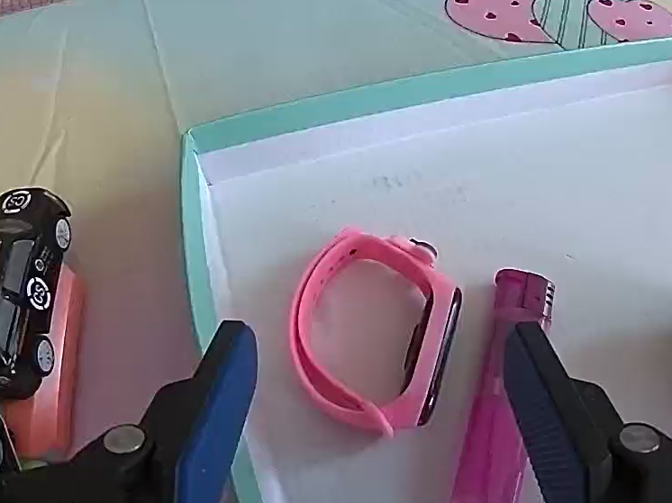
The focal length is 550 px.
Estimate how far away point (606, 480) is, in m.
0.070
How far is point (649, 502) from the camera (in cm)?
6.1
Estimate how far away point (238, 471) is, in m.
0.123
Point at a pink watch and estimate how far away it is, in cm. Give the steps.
Pixel: (411, 257)
Edge pixels: (291, 308), (448, 351)
Size in the image = √((448 − 291)² + (351 − 308)²) = 163 px
True size ≈ 4.8 cm
Depth = focal length × true size / size in the image = 550 × 4.8 / 163 = 16.2 cm
